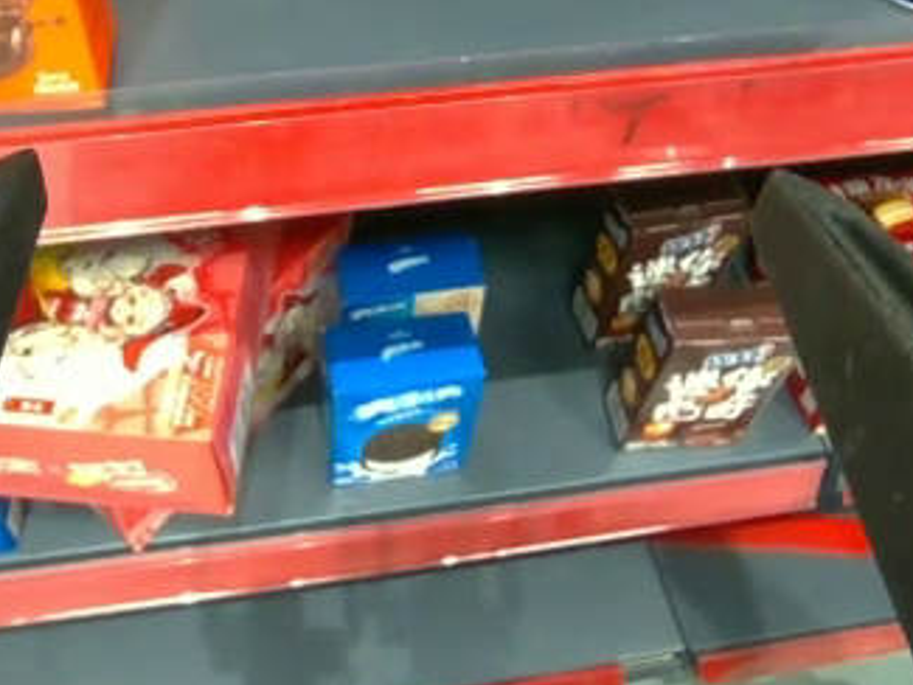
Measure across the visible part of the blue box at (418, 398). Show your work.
Actual size ≈ 9.5 cm
Endpoints: (330, 404), (479, 394)
Size in the image = √((479 - 330)² + (404 - 394)²) = 149 px
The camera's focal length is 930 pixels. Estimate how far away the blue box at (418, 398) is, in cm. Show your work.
Depth = focal length × actual size / size in the image = 930 × 9.5 / 149 = 59.3 cm
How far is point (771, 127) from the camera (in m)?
0.332
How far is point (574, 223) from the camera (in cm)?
80.6
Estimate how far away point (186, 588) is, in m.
0.661
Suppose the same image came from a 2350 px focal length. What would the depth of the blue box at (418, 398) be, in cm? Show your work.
Depth = focal length × actual size / size in the image = 2350 × 9.5 / 149 = 149.8 cm
